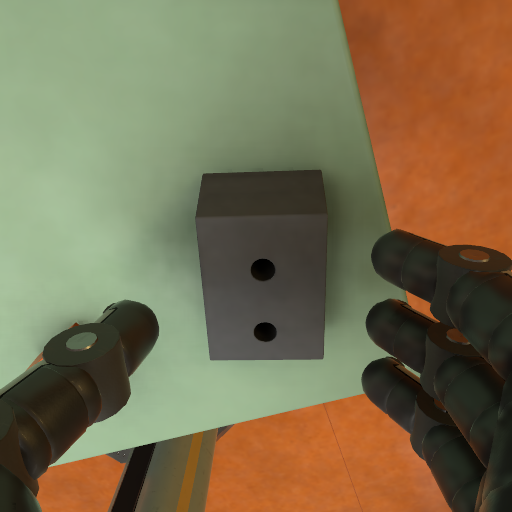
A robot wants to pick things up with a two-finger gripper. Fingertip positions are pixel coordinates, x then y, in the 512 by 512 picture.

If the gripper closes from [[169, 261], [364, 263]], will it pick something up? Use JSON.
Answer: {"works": true}

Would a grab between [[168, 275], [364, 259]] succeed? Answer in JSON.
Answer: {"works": true}

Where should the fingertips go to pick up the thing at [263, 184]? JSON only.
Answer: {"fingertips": [[183, 265], [349, 260]]}

